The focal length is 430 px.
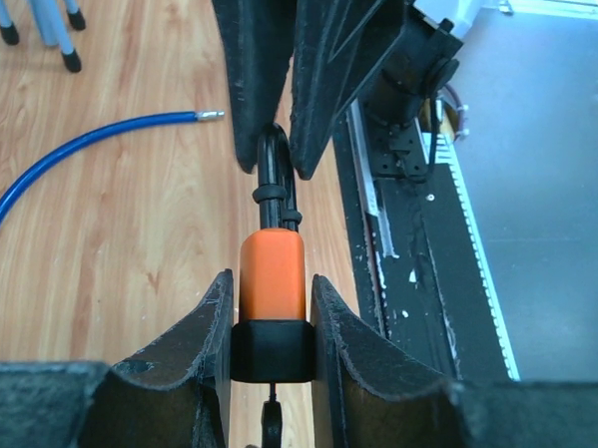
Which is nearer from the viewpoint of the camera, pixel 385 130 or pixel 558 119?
pixel 385 130

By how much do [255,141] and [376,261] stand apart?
34.5 centimetres

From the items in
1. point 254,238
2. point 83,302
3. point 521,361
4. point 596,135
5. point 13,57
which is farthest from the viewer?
point 596,135

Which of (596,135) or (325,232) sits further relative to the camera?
(596,135)

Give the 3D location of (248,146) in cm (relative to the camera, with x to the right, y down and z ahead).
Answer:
(-1.8, -2.7, 14.7)

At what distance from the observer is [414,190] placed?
52.2 centimetres

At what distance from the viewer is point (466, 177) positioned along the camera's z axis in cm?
54.8

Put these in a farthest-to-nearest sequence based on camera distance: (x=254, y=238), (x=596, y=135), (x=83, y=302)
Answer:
(x=596, y=135)
(x=83, y=302)
(x=254, y=238)

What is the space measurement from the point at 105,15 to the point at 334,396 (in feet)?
2.111

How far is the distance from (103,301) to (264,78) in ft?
1.069

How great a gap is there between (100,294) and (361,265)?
0.265 meters

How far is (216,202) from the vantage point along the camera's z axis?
0.468 meters

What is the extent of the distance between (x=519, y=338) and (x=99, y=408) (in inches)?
19.59

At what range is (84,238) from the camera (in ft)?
1.378

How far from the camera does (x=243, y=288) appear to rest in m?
0.121

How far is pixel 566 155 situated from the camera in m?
0.600

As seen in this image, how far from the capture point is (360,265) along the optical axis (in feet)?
1.529

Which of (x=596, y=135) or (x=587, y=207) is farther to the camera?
(x=596, y=135)

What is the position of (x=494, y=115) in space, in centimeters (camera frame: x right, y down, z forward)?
(27.0, -15.1, 61.1)

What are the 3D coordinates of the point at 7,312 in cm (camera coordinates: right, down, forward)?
(-26.4, 8.0, 37.4)

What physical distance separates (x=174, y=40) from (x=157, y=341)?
57.4cm

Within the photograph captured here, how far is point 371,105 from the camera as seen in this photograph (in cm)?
54.4

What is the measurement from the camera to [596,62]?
71.5cm
